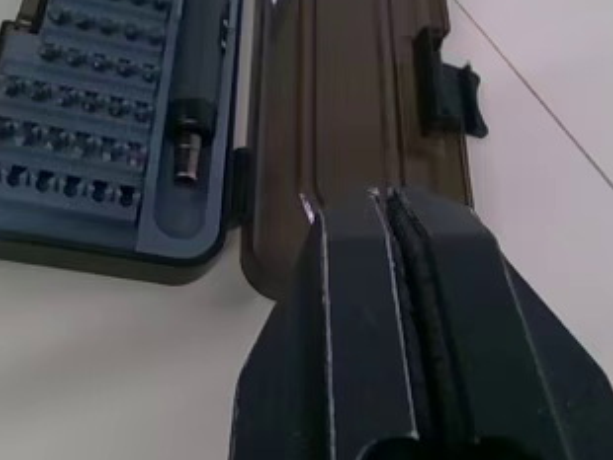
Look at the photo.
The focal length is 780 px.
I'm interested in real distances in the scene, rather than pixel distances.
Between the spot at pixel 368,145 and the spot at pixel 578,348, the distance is 9.2in.
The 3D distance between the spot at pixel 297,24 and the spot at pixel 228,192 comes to 3.7in.
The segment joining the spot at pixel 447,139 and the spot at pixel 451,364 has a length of 10.3in.
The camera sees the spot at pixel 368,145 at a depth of 11.7in.
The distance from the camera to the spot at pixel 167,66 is 10.5in.
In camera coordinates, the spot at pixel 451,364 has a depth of 2.5in.
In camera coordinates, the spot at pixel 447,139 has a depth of 12.5in.
